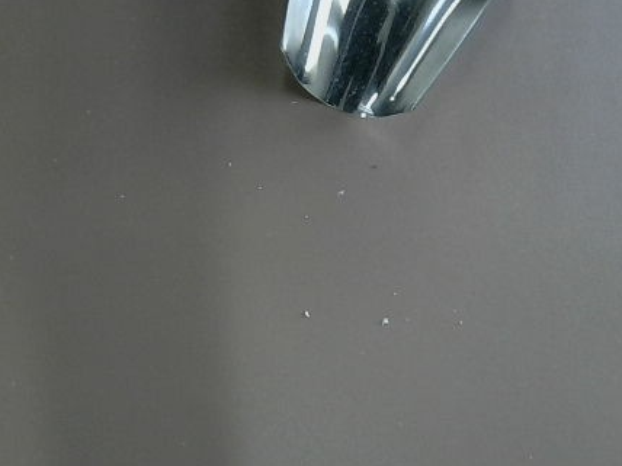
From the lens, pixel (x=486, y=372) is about 34.1 centimeters away.
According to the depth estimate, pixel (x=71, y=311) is 33.9 centimeters from the camera.
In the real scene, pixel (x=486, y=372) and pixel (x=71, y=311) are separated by 20.8 centimeters, point to point.
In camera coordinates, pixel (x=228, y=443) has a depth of 34.5 centimeters.
